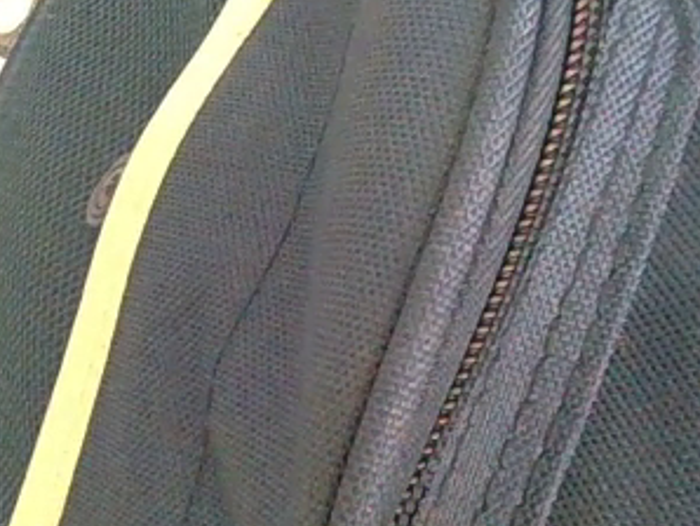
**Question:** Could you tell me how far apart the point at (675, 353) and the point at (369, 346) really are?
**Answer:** roughly 35mm

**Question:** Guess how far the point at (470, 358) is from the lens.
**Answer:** roughly 92mm

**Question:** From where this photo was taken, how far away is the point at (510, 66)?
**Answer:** roughly 96mm

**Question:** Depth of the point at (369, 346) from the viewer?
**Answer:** roughly 93mm

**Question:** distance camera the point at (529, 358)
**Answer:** roughly 95mm

